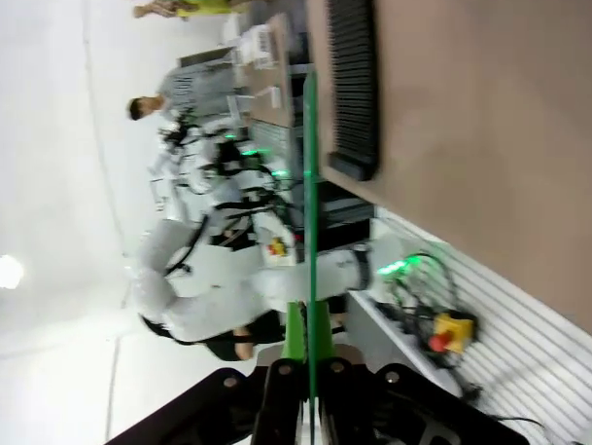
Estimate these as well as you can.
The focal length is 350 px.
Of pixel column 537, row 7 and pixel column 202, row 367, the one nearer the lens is pixel column 537, row 7.
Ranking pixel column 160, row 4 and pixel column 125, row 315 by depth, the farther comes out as pixel column 125, row 315.
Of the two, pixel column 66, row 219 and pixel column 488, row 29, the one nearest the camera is pixel column 488, row 29.
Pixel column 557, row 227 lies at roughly 0.33 m from the camera.
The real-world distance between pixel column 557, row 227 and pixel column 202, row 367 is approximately 3.59 m.
